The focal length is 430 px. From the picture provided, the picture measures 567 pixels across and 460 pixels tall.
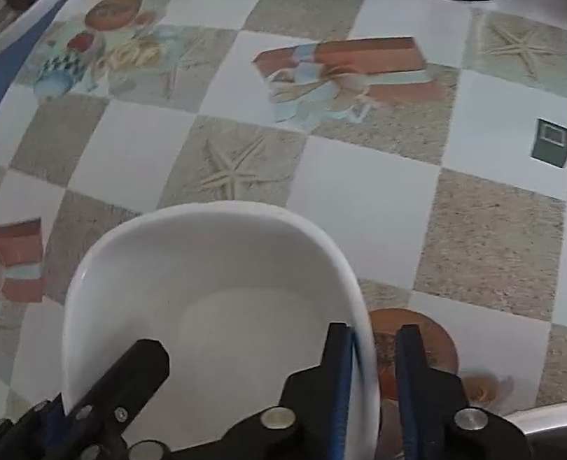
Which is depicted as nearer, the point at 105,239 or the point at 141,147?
the point at 105,239

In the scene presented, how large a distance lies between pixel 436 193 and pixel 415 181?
0.46 inches

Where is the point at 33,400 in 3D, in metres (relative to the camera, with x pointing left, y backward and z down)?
(0.148, -0.202, 0.095)

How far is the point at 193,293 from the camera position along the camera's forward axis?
0.173m

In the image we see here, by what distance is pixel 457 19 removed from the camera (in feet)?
0.726

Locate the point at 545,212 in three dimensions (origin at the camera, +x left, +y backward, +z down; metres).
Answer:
(-0.124, -0.178, -0.008)

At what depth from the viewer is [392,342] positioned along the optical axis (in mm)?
177

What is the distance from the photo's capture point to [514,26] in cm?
21.3

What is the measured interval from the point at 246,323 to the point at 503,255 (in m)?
0.118

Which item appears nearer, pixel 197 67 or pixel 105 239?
pixel 105 239

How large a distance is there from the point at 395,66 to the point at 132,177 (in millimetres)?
156

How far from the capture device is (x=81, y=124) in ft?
0.813

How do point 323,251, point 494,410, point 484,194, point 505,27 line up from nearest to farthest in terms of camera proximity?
1. point 323,251
2. point 494,410
3. point 484,194
4. point 505,27

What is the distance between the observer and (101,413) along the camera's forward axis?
122 mm

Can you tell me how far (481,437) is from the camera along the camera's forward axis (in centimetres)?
6.6

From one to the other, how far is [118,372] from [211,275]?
2.10 inches

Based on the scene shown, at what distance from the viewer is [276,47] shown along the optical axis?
23.6 cm

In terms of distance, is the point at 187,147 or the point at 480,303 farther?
the point at 187,147

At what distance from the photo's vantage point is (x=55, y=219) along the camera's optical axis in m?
0.231

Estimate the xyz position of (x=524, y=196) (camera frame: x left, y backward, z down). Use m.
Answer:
(-0.114, -0.182, -0.016)

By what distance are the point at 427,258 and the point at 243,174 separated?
98 millimetres

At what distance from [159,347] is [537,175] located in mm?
188

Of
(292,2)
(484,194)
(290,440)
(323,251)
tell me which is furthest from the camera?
(292,2)
